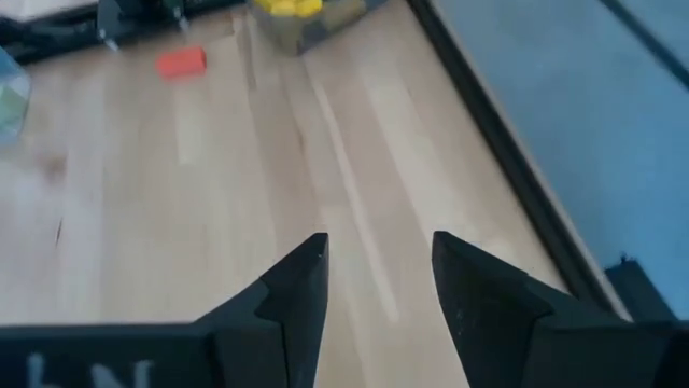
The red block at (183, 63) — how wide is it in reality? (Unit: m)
About 0.038 metres across.
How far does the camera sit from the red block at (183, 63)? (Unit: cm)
Roughly 46.3 centimetres.
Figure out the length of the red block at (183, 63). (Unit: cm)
6.6 centimetres end to end.
